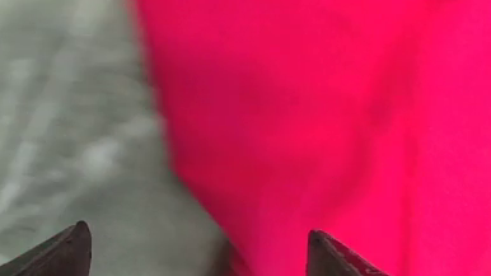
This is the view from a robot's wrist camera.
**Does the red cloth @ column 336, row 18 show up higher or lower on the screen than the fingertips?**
higher

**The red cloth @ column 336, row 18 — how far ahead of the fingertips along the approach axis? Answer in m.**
0.12 m

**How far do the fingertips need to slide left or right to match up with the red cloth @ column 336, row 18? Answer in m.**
0.06 m to the right

